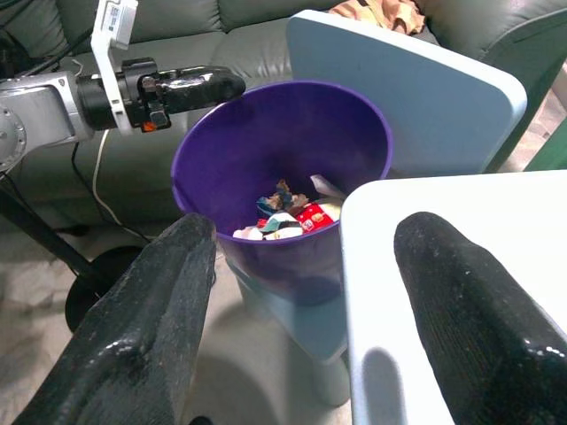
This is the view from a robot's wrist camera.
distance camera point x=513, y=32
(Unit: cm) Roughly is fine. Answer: I'd say 61 cm.
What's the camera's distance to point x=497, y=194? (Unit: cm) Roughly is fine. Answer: The depth is 20 cm.
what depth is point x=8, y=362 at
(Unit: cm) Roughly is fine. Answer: 96 cm, roughly.
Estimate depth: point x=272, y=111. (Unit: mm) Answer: About 553 mm.
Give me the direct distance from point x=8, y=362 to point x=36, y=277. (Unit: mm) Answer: Looks like 255 mm.
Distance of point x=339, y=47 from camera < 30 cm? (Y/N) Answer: N
